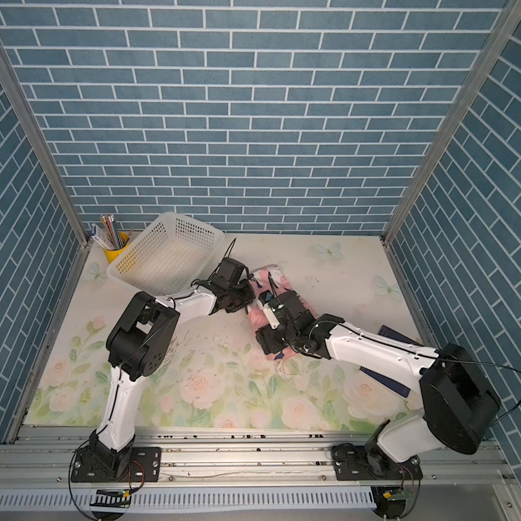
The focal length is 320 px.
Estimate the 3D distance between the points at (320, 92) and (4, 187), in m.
0.866
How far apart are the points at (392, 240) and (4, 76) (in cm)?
134.3
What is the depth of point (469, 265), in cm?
85.8
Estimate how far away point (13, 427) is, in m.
0.848
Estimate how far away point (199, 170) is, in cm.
105.4
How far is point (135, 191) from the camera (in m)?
1.111
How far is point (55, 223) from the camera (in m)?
1.076
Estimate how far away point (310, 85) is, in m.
0.843
